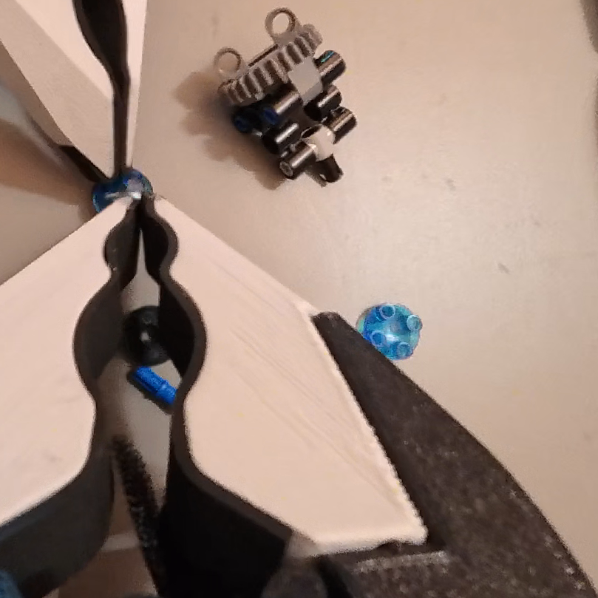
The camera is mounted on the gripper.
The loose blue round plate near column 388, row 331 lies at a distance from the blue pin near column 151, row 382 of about 6.7 cm.
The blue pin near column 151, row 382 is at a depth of 15.1 cm.
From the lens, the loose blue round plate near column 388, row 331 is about 17.7 cm away.
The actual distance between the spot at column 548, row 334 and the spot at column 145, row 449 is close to 12.0 cm.
